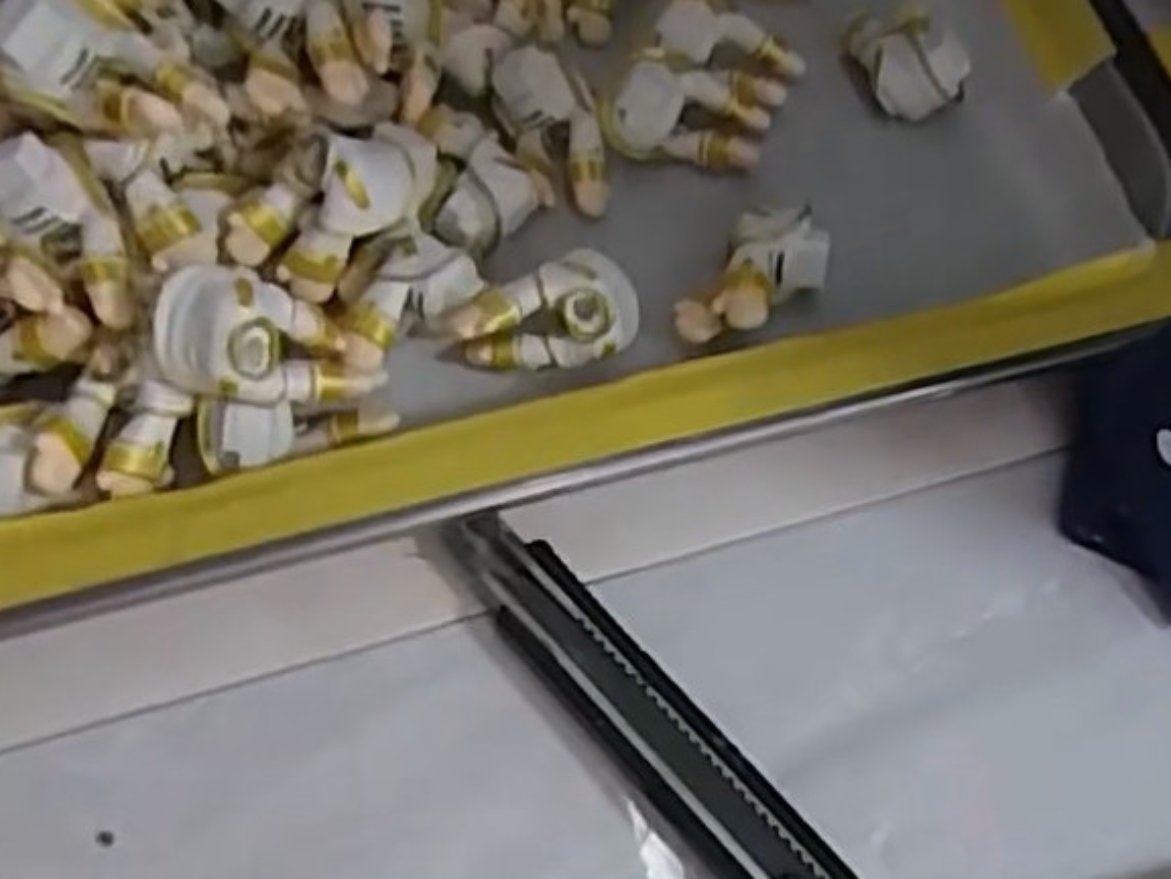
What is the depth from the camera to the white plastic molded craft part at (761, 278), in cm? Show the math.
Opposite edges: (675, 332), (827, 232)
True span across the line of sight ~ 3.3 cm
Span in pixels = sqrt((827 - 675)**2 + (332 - 232)**2) = 182 px
Focal length ~ 1250 px
Distance = focal length * true span / span in pixels = 1250 * 3.3 / 182 = 22.7 cm
